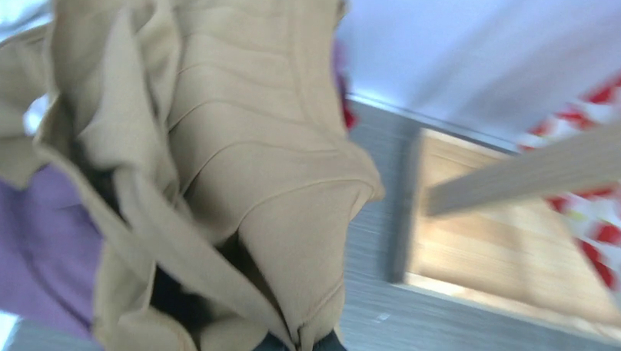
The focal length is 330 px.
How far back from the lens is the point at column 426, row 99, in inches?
20.8 inches
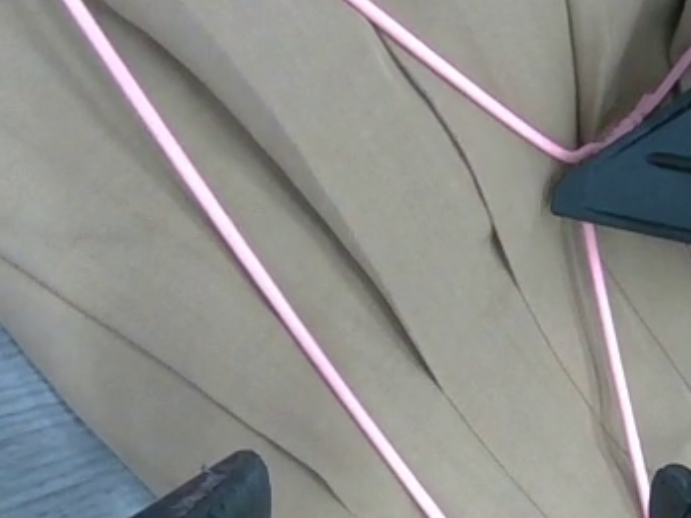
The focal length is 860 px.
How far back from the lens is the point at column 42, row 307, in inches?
9.3 inches
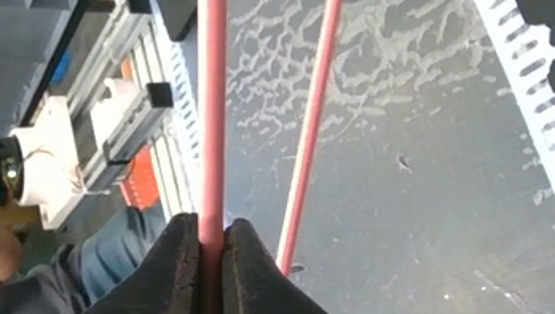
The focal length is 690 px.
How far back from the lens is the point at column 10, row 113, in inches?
50.5 inches
